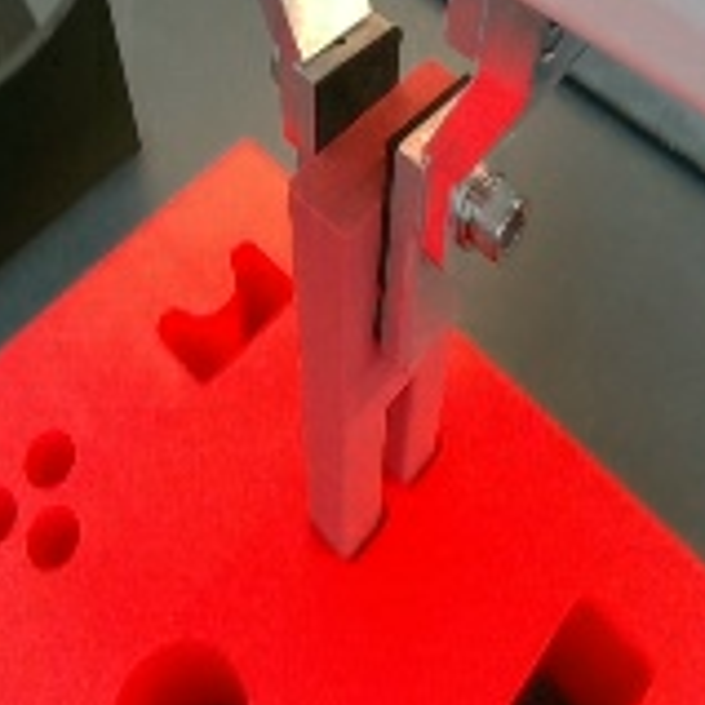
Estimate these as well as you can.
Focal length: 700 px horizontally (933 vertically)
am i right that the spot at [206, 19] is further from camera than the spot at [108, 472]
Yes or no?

Yes

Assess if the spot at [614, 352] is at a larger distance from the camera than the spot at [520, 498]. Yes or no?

Yes

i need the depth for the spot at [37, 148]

296 millimeters

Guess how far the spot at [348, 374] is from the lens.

139 millimeters

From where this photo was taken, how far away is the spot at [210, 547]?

189 millimeters

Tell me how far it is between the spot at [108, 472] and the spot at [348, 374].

95 millimeters

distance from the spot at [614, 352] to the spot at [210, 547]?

179 millimeters

